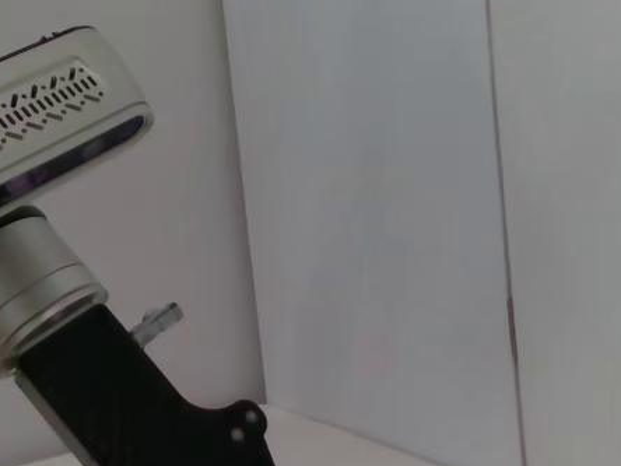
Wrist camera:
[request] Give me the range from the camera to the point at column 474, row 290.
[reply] 654 millimeters
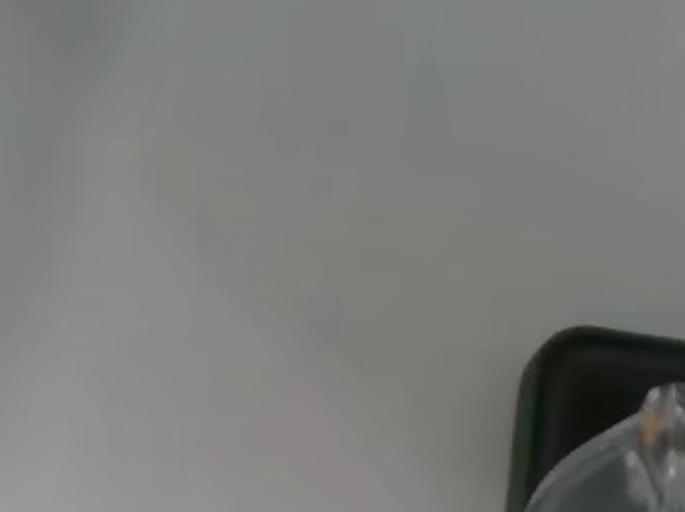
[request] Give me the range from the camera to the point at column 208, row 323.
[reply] 263 millimeters
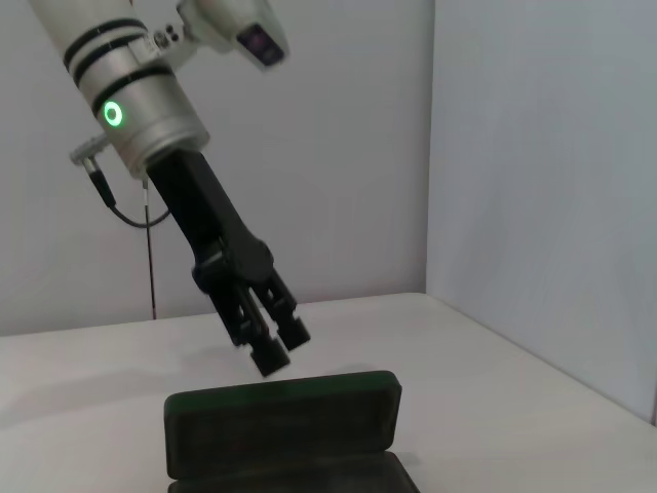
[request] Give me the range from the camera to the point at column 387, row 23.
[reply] 774 millimeters
